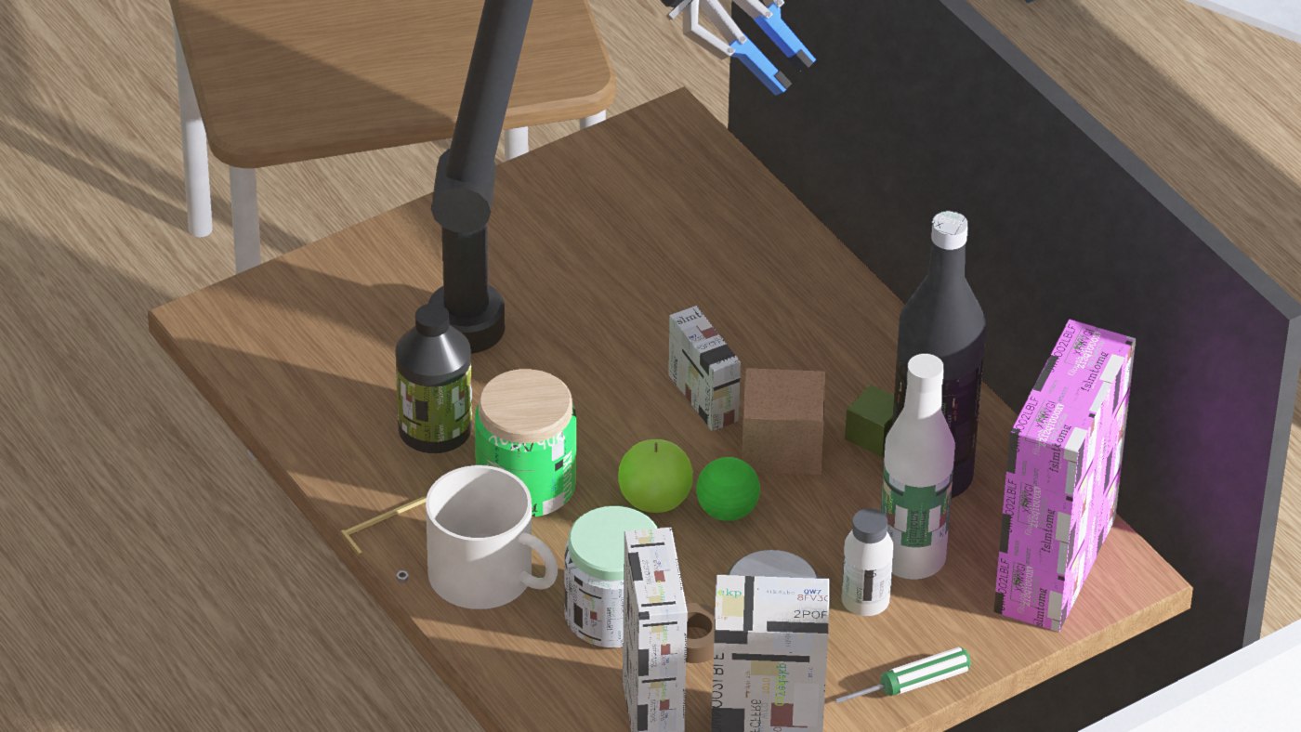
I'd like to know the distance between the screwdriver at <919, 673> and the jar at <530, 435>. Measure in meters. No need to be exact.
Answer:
0.4
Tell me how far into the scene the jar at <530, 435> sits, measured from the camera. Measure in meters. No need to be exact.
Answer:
4.1
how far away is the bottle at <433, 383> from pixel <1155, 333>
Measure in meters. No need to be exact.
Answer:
0.6
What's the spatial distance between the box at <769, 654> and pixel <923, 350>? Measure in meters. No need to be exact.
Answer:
0.4
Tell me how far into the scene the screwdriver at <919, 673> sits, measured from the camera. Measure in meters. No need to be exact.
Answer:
4.1
